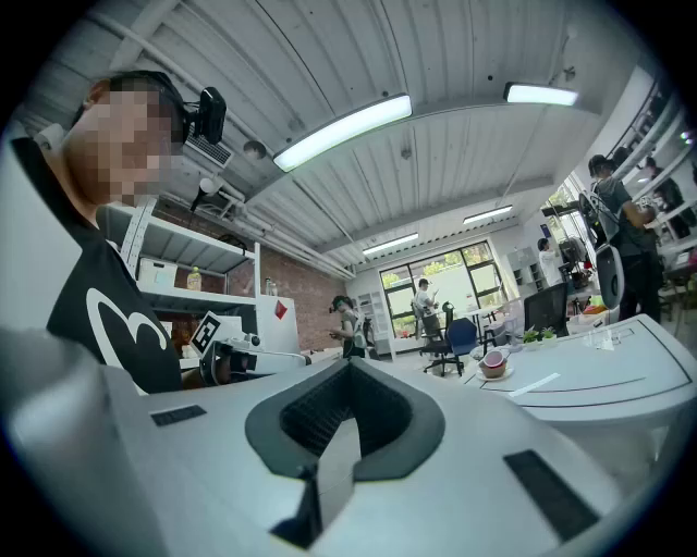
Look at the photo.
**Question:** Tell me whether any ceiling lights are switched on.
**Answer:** Yes, several are lit.

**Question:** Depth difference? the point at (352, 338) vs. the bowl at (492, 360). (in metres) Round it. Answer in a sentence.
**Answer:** I'd say 1.5 meters.

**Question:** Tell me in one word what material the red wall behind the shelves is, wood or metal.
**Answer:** Brick

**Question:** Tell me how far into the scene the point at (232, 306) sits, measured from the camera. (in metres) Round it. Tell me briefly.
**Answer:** Around 1.3 meters.

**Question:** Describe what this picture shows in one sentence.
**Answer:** A fisheye view of a bright workshop-like room with several people standing around, white tables, shelves, office chairs and large windows, with part of a gripper in the foreground.

